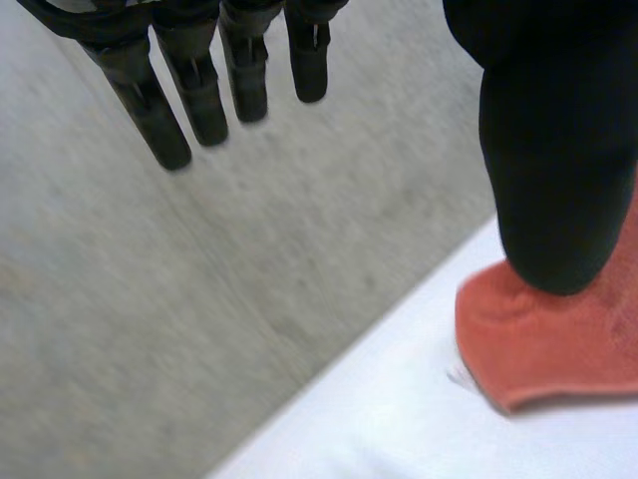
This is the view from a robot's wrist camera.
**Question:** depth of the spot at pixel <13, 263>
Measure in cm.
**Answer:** 54 centimeters

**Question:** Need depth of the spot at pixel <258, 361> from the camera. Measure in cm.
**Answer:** 66 centimeters

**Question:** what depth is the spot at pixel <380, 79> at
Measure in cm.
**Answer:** 83 centimeters

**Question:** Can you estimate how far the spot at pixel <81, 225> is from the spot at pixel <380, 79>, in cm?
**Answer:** 63 centimeters

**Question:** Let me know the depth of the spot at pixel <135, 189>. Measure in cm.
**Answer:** 62 centimeters

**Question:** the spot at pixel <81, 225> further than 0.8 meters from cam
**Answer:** nope

